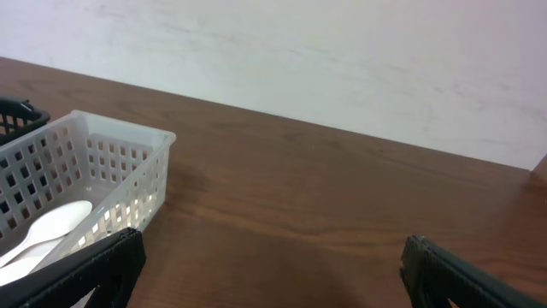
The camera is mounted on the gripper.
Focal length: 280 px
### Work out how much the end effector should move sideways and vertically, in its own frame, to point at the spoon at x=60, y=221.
The in-plane displacement from the gripper axis to the spoon at x=60, y=221 amounts to 21.6 centimeters left and 10.9 centimeters down.

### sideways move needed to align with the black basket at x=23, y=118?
26.8 centimeters left to line up with the black basket at x=23, y=118.

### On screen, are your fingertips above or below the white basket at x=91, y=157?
In the frame, the fingertips are below the white basket at x=91, y=157.

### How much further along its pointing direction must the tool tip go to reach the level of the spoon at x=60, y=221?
The spoon at x=60, y=221 is 15.3 centimeters ahead.

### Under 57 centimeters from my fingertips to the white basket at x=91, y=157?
yes

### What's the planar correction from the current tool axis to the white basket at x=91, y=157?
The in-plane displacement from the gripper axis to the white basket at x=91, y=157 amounts to 21.6 centimeters left and 7.1 centimeters down.

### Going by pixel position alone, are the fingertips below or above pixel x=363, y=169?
In the image, the fingertips are below pixel x=363, y=169.

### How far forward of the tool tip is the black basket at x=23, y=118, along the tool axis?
Estimated 21.1 centimeters.

